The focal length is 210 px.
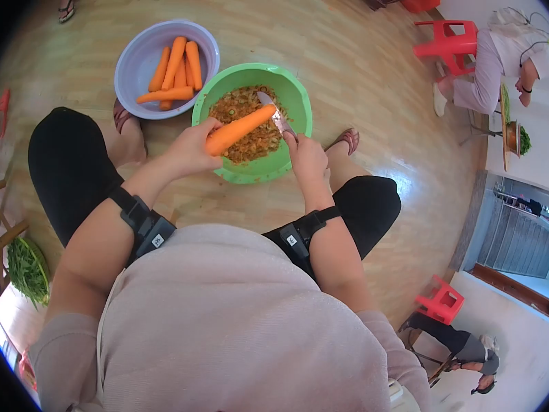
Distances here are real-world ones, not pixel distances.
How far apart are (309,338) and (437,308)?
2.242m

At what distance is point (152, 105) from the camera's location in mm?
492

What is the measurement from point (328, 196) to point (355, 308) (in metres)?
0.208

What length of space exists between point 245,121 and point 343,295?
0.340 metres

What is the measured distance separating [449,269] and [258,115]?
2.616m

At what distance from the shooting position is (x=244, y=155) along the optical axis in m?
0.651

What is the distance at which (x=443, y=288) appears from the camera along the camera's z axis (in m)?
1.541

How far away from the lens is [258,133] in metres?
0.646

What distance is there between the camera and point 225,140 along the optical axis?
0.334 m

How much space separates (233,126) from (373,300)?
1.453m

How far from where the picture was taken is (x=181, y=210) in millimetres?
635

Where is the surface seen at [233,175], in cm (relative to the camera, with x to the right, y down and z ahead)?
(-10.7, -8.0, 54.7)

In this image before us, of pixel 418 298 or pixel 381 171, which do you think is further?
pixel 418 298

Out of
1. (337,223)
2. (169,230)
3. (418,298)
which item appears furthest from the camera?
(418,298)

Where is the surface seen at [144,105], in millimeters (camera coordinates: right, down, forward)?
(-378, -283, 472)

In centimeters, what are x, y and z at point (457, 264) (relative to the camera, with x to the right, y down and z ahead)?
(216.5, 71.9, 174.0)

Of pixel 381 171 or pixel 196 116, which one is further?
pixel 381 171

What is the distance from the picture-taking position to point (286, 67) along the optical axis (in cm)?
64.3

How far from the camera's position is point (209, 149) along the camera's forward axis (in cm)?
31.6

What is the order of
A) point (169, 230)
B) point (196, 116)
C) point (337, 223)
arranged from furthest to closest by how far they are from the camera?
point (196, 116) > point (337, 223) > point (169, 230)

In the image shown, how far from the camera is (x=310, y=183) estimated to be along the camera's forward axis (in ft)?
1.230

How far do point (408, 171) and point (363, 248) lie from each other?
0.887 metres

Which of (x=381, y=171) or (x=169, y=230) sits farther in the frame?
(x=381, y=171)
